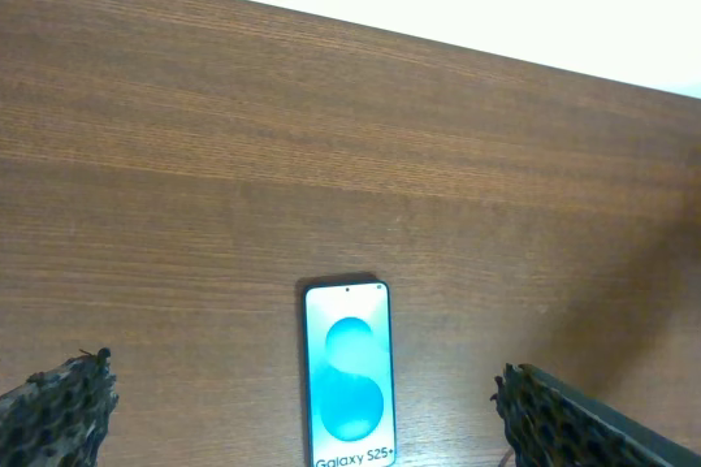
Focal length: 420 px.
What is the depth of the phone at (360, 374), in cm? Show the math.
Real size ≈ 7.2 cm
Endpoints: (309, 376), (392, 373)
Size in pixels = sqrt((392 - 309)^2 + (376 - 373)^2) = 83 px
Distance = focal length * real size / size in pixels = 420 * 7.2 / 83 = 36.4 cm
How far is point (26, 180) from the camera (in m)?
0.295
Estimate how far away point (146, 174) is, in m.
0.318
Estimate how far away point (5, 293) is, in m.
0.288
